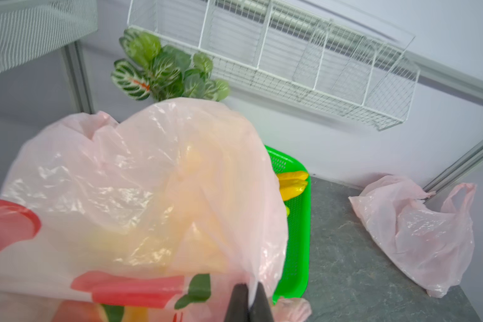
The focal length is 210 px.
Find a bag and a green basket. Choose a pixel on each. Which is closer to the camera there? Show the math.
Bag: at (427, 240), depth ~ 59.8 cm
Green basket: at (294, 277), depth ~ 38.7 cm
Compare the depths: 38.7 < 59.8
Closer: green basket
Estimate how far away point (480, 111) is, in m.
0.600
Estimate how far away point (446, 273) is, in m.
0.540
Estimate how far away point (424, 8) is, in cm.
44.8
